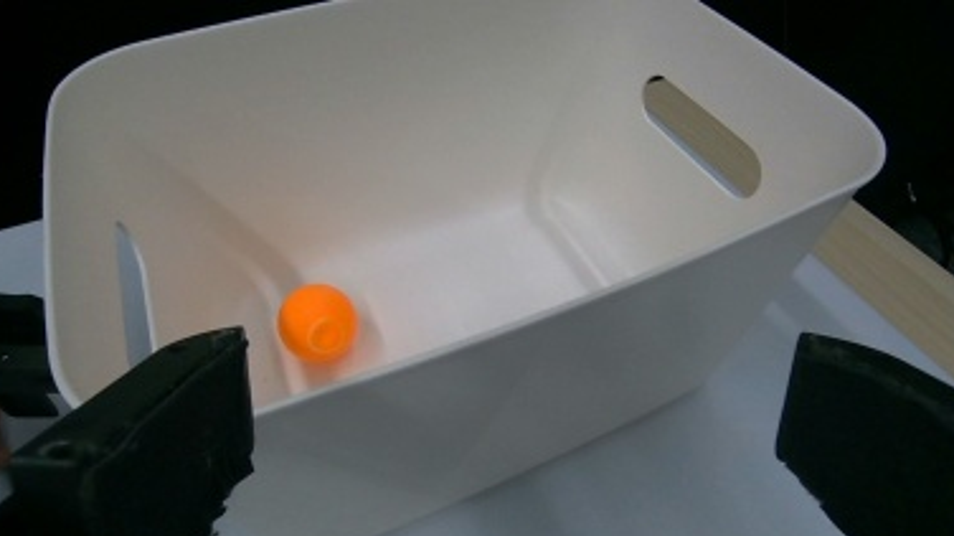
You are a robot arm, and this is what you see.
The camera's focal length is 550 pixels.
Q1. What does the orange ball measure across?
A. 2.7cm B. 4.4cm C. 1.6cm
A1. B

